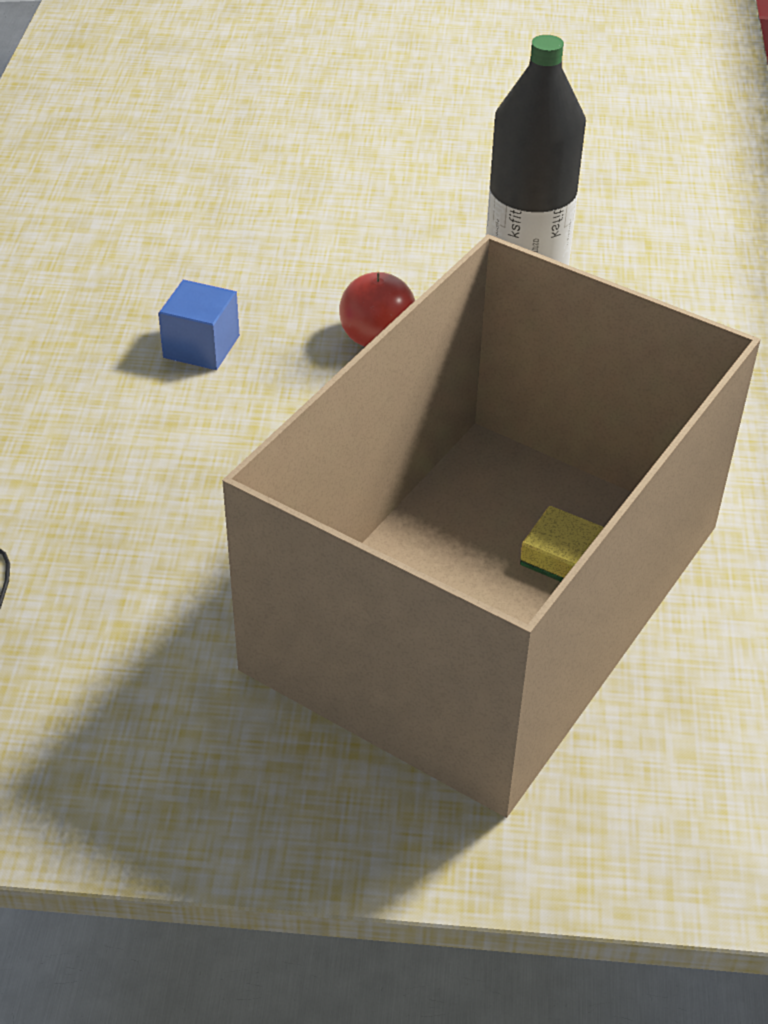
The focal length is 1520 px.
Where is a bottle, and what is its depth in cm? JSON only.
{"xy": [537, 157], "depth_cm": 144.1}
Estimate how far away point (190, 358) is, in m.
1.547
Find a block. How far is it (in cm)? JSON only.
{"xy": [199, 324], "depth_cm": 151.1}
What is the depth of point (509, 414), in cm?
145.8
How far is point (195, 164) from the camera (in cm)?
181.9
